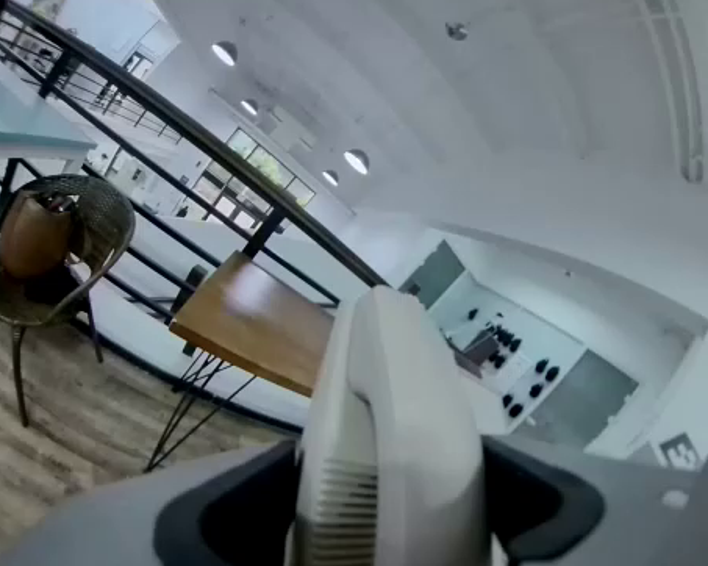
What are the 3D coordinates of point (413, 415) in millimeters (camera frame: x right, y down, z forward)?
(18, 40, 63)

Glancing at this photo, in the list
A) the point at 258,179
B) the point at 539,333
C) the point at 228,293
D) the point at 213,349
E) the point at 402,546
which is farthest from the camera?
the point at 539,333

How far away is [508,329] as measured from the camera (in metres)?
4.23

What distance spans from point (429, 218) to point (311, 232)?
2.78m

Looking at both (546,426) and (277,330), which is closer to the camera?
(277,330)

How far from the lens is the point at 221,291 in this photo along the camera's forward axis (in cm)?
72.4

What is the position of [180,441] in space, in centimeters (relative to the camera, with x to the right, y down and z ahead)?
(-100.4, 83.1, 98.5)

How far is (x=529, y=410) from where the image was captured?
3.10m

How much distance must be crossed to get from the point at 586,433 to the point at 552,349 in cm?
164.2

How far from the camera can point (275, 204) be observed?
1229 millimetres

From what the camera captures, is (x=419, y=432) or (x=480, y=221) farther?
(x=480, y=221)

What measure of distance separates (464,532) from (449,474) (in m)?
0.02

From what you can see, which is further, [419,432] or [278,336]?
[278,336]

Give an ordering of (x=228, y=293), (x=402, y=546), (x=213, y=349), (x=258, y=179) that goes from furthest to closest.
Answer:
(x=258, y=179) > (x=228, y=293) > (x=213, y=349) > (x=402, y=546)

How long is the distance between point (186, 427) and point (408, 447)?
1.66m

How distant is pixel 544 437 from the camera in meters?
2.75

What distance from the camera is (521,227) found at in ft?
7.06

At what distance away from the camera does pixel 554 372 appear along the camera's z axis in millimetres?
3124

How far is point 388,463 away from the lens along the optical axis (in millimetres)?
55

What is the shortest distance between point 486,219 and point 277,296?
2.62 meters

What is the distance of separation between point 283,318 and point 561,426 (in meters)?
4.72

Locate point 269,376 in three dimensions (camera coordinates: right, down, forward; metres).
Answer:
(-0.225, 0.236, 0.571)

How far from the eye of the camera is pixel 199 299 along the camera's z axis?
59.7 centimetres
